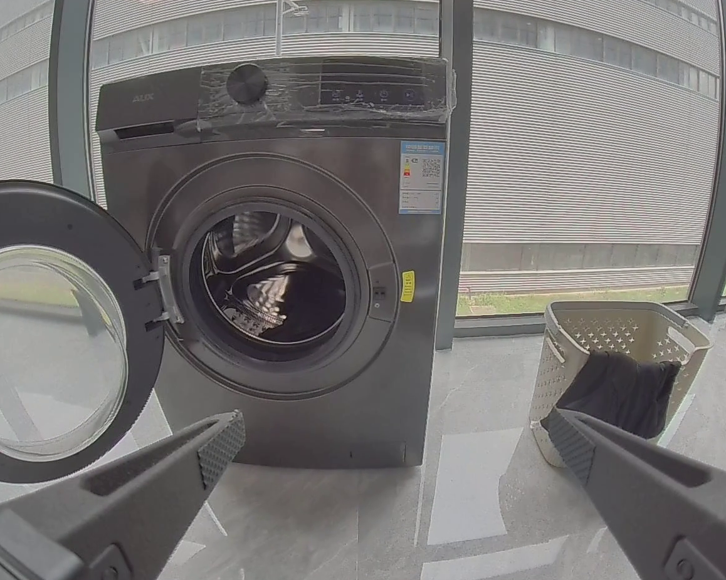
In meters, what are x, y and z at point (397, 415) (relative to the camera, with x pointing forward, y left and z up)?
(0.649, -0.067, -0.258)

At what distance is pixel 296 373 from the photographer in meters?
0.613

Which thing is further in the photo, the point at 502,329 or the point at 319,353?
the point at 502,329

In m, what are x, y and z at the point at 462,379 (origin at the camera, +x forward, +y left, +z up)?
(1.039, -0.326, -0.301)

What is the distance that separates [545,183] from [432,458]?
3.354 ft

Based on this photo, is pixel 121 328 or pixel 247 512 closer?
pixel 121 328

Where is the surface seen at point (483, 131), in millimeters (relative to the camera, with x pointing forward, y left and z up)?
(1009, -418, 551)

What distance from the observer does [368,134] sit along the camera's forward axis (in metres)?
0.434

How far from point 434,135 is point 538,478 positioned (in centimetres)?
78.3

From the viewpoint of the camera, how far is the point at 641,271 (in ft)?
4.031

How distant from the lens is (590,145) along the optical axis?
3.307 ft

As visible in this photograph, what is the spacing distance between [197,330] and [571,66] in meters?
1.436

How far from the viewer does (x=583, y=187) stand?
1.078m

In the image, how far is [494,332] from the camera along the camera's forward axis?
125.4cm

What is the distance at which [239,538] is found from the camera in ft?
1.853

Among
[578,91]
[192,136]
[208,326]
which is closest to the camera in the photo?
[192,136]

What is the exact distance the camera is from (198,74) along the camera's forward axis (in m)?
0.405

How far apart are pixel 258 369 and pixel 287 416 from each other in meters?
0.124

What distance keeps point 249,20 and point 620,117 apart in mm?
1458

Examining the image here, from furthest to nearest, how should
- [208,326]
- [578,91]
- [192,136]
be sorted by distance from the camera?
[578,91], [208,326], [192,136]

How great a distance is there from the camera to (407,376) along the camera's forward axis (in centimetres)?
60.7

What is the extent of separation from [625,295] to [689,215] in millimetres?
542
